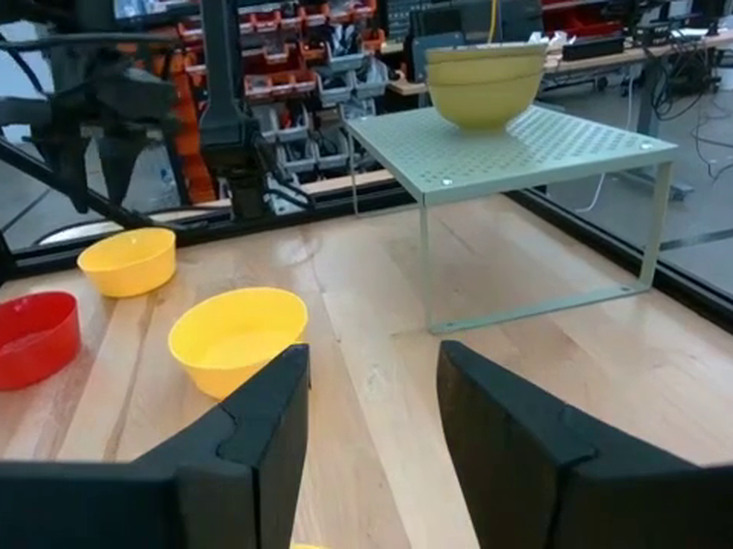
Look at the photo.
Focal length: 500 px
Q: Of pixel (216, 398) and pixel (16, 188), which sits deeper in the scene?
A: pixel (16, 188)
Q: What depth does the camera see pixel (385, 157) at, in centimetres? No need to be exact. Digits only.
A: 49
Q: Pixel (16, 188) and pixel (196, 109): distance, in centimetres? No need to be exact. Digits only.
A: 219
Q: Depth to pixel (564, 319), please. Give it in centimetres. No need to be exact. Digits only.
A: 46
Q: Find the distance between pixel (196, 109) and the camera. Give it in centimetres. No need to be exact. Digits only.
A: 241
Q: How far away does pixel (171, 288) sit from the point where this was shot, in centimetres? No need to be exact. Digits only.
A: 58
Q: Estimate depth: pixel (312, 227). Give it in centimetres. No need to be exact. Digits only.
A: 70
